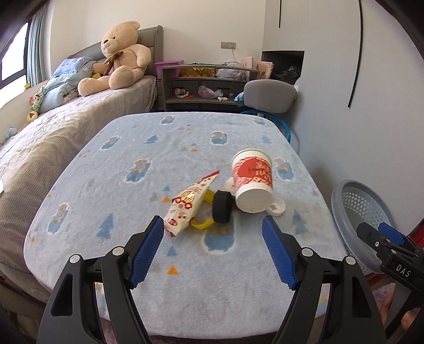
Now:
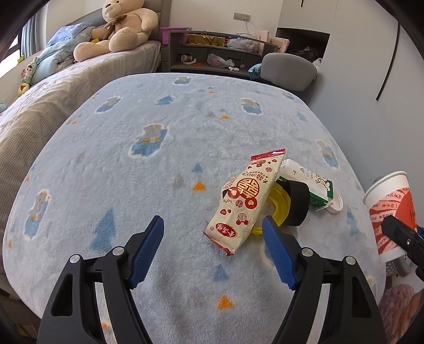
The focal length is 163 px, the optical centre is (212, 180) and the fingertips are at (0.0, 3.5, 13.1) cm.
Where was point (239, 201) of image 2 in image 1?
[181, 205]
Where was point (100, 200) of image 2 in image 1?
[105, 209]
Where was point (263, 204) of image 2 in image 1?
[197, 207]
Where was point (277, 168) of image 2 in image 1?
[209, 184]
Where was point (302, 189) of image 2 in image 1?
[222, 195]
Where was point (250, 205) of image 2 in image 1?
[187, 207]
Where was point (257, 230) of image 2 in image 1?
[197, 224]
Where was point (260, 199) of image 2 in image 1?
[194, 203]
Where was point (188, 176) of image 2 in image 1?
[159, 193]
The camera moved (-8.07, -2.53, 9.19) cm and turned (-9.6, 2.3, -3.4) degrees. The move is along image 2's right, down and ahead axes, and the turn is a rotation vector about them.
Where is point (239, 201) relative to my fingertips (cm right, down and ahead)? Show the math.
In image 1: (181, 205)
Lens distortion: small
With the camera's turn undone = (181, 205) rotated by (9.6, -2.3, 3.4) degrees = (174, 176)
Shift in x = 174 − 239 = -65 px
Pixels from centre = 174 − 212 = -38 px
Depth = (focal length × move right − pixels from centre × move ahead) ÷ shift = (163 × (-8.07) − (-38) × 9.19) ÷ (-65) = (-1315.41 − (-349.22)) ÷ (-65) = -966.19 ÷ (-65) = 14.9 cm
Right of the camera = (x − centre x) × depth ÷ focal length = (239 − 212) × 14.9 ÷ 163 = 2.5 cm
Down from the camera = (y − centre y) × depth ÷ focal length = (201 − 180) × 14.9 ÷ 163 = 1.9 cm
Offset = (right, down, depth) − fingertips = (2.5, 1.9, 14.9) − (0.0, 3.5, 13.1) = (2.5, -1.6, 1.8) cm
If I closed now, would that point be between the fingertips? no
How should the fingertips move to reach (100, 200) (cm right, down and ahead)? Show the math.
In image 1: (105, 209)
Lens distortion: too large to triangulate
Depth ≈ 16.2 cm
Right of the camera ≈ -13.6 cm
Down from the camera ≈ 2.4 cm
Offset = (right, down, depth) − fingertips = (-13.6, 2.4, 16.2) − (0.0, 3.5, 13.1) = (-13.6, -1.1, 3.1) cm
If I closed now, would that point be between the fingertips? no
